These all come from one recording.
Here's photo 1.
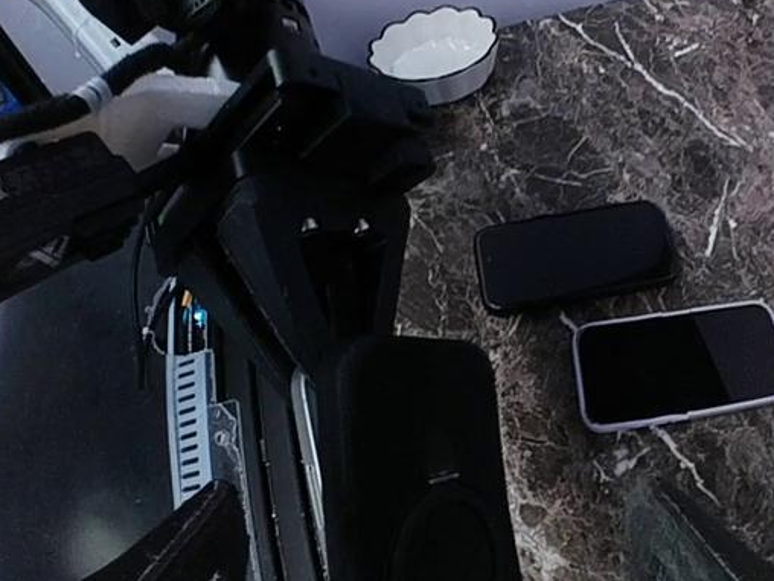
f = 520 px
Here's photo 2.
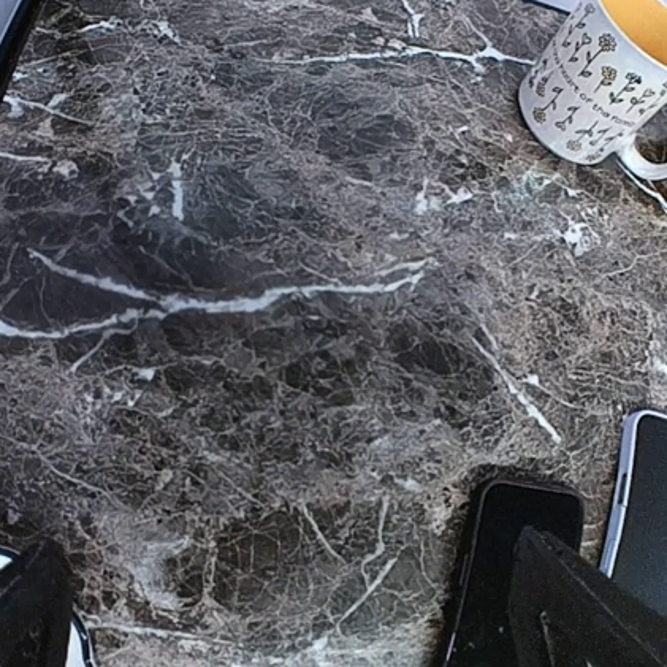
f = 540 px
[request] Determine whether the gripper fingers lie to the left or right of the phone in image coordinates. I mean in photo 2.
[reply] Left
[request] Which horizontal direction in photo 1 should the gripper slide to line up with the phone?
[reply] Right
